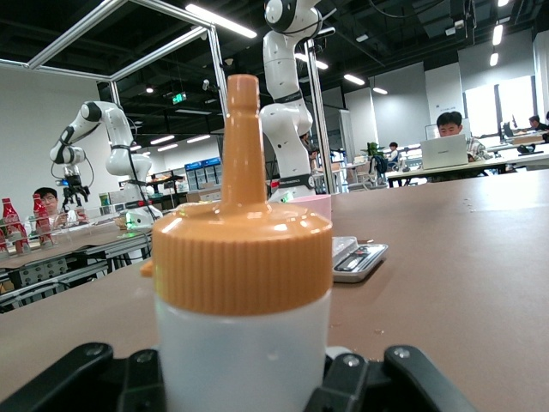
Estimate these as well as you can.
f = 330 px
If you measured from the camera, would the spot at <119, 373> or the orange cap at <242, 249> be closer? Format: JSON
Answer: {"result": "orange cap at <242, 249>"}
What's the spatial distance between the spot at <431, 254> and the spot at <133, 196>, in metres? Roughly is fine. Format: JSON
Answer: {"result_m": 1.53}
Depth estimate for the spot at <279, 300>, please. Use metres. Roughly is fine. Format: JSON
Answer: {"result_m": 0.08}
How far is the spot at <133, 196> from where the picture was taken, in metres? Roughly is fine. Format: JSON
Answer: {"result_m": 1.70}
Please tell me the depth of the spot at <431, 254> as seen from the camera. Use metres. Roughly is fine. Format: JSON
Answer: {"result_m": 0.54}
